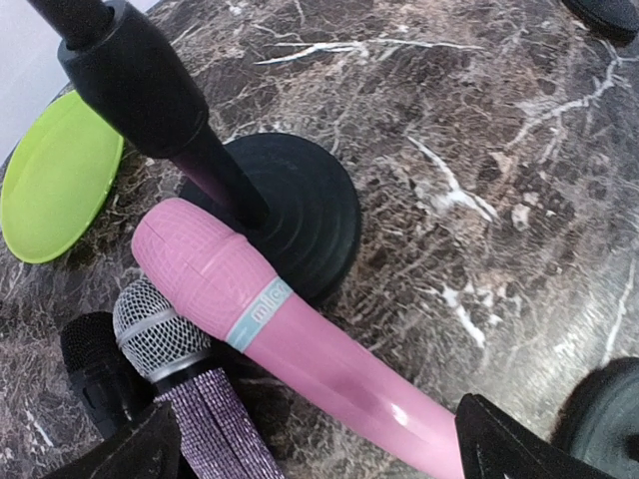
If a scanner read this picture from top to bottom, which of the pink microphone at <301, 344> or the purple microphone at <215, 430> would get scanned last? the purple microphone
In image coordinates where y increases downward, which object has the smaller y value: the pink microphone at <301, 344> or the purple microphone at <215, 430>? the pink microphone
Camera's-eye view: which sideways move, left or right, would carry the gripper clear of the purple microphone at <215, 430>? right
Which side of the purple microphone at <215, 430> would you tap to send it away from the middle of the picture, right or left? right
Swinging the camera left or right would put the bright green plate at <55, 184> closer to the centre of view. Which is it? left
